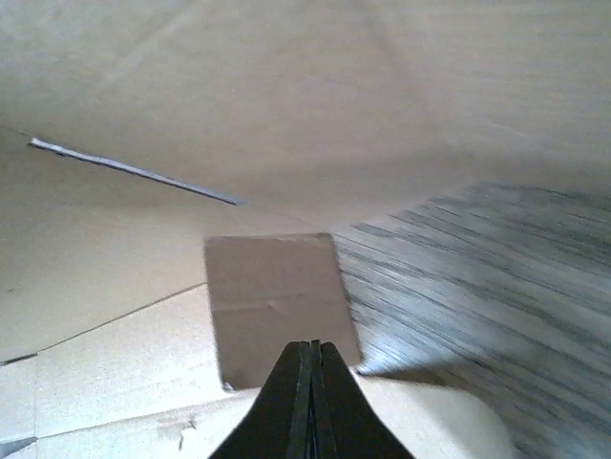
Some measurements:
distance from camera to the spot at pixel [482, 324]: 13.0 cm
viewer distance to the leaning panel at [286, 96]: 7.8 cm
depth at the spot at pixel [47, 319]: 19.8 cm
the spot at pixel [281, 285] distance from viewpoint: 14.5 cm
distant one of the spot at pixel [31, 406], the spot at pixel [425, 193]: The spot at pixel [31, 406]
distance camera to the spot at pixel [405, 394]: 13.8 cm
the spot at pixel [226, 262] distance from viewpoint: 13.7 cm
real distance the leaning panel at [286, 96] to the spot at pixel [47, 319]: 19.5 cm
